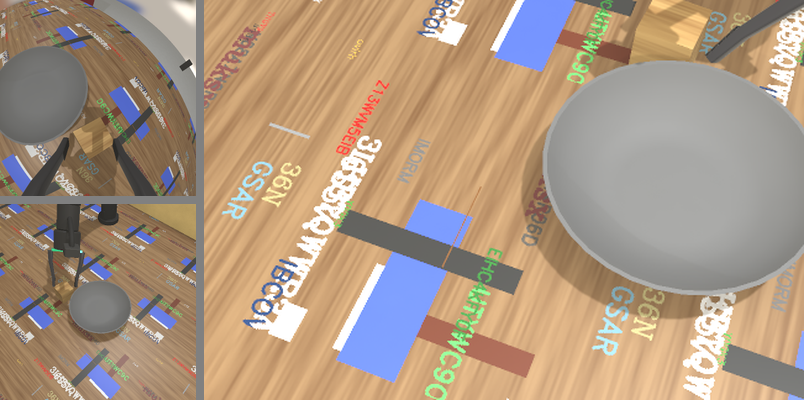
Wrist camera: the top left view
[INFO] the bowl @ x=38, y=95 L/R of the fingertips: left
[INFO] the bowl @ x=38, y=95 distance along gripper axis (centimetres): 5.5
